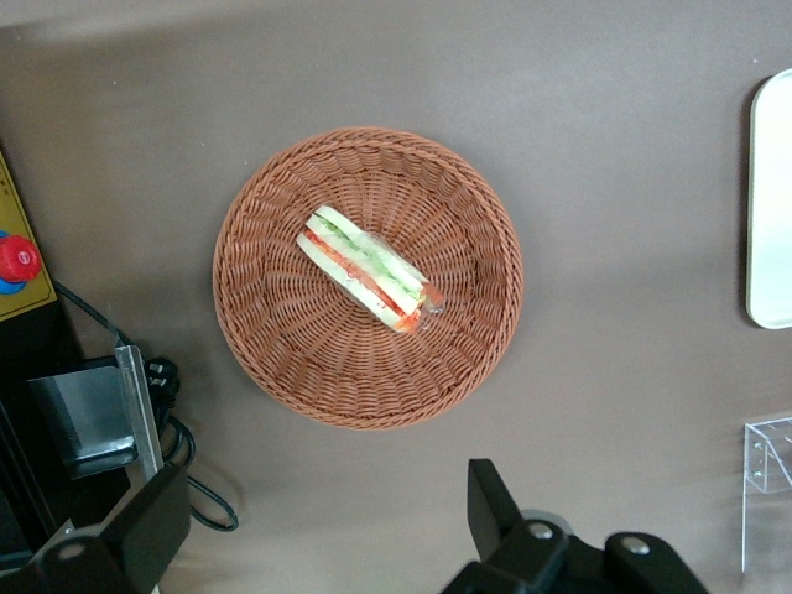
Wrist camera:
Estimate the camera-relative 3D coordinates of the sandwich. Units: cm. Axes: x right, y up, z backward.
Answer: -2.6, 2.8, -40.2
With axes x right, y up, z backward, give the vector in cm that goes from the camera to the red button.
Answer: -33.8, 3.7, -42.2
